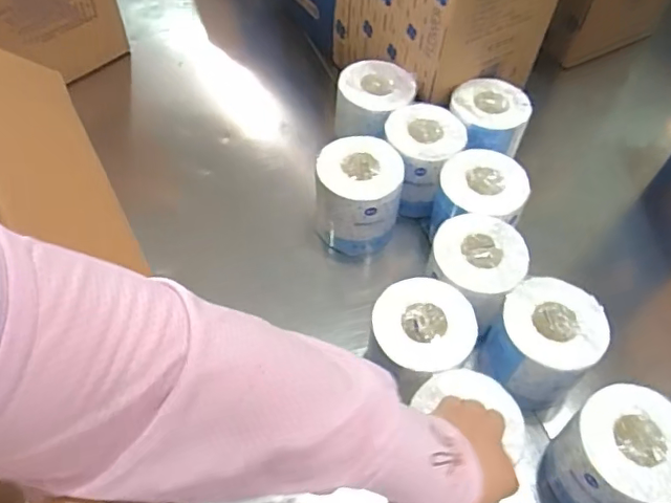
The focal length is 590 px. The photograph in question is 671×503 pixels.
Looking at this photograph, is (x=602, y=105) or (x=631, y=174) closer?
(x=631, y=174)

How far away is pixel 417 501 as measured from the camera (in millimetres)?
359

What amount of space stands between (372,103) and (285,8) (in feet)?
1.44

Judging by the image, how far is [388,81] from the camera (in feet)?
2.55

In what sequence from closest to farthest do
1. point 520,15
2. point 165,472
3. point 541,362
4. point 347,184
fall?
point 165,472 < point 541,362 < point 347,184 < point 520,15

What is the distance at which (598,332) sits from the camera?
564 mm

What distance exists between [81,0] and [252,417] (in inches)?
31.34

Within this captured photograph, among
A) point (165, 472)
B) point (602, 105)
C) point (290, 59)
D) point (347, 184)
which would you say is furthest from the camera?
point (290, 59)

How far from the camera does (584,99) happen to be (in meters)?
1.01

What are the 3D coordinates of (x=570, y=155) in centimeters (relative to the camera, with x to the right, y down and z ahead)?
(37.1, -15.1, 93.1)

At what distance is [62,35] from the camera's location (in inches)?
34.06

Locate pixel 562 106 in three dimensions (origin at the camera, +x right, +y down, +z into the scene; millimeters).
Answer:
(380, -243, 989)

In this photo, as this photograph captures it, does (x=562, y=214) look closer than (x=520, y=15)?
No

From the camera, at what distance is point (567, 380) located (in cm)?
57.1

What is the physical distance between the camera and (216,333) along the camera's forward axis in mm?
280

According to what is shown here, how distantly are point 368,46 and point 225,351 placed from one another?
0.66 metres

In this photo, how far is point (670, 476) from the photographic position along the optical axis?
18.98 inches

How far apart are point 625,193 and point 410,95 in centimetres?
39.7

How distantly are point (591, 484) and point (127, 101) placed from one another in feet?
2.99

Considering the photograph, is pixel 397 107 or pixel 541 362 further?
pixel 397 107

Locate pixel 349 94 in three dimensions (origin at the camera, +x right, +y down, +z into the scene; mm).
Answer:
(18, -203, 766)

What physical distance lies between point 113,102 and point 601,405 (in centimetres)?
87.5

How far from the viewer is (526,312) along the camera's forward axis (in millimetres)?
577
